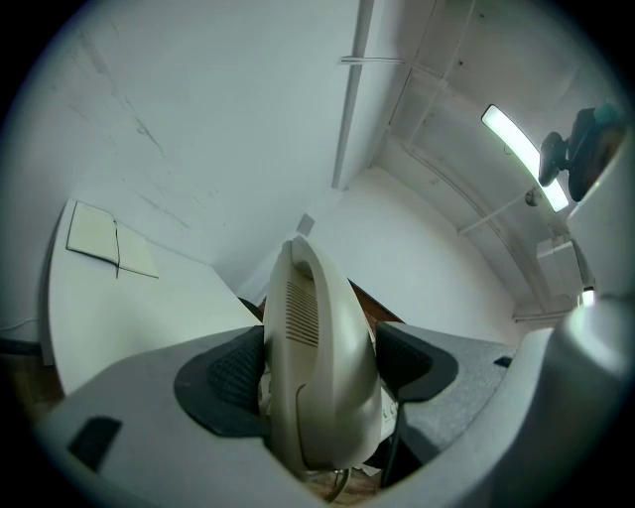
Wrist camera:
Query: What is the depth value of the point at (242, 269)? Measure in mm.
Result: 1217 millimeters
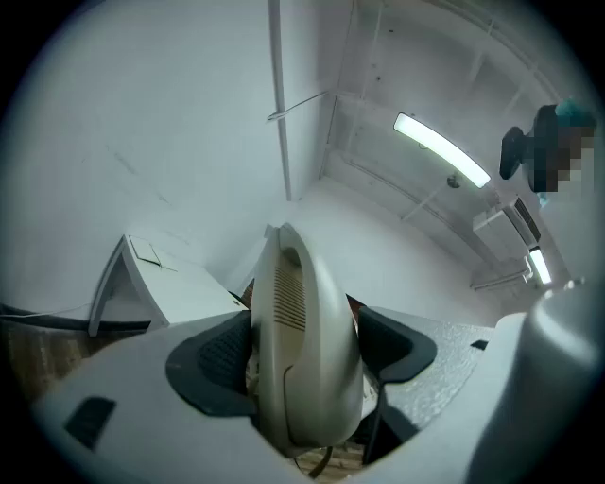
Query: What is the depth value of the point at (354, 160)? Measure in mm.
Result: 2158 millimeters
